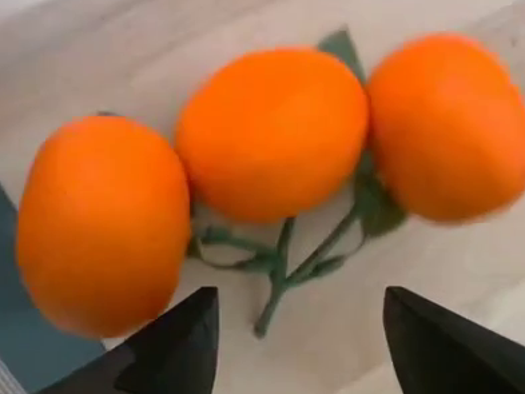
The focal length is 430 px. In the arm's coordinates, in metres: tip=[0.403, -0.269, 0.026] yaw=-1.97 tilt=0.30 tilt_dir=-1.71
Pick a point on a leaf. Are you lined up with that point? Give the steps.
Leaf: pixel (338, 46)
Spot straight below the gripper: (268, 274)
Error right in the picture ≈ 0.021 m
Error up in the picture ≈ 0.066 m
Picture right, in the arm's axes = (cos(yaw), sin(yaw)) = (cos(-1.97), sin(-1.97)) = (-0.389, -0.921)
Picture up, in the arm's axes = (-sin(yaw), cos(yaw)) = (0.921, -0.389)
Move = error right × picture right + error up × picture up = 0.021 × (-0.389, -0.921) + 0.066 × (0.921, -0.389) = (0.053, -0.045) m
Goal = tip + move = (0.403, -0.269) + (0.053, -0.045) = (0.456, -0.314) m
Length of the move = √(0.053² + (-0.045)²) = 0.070 m
Lined up (within 0.02 m)? 0.070 ≥ 0.02, so no
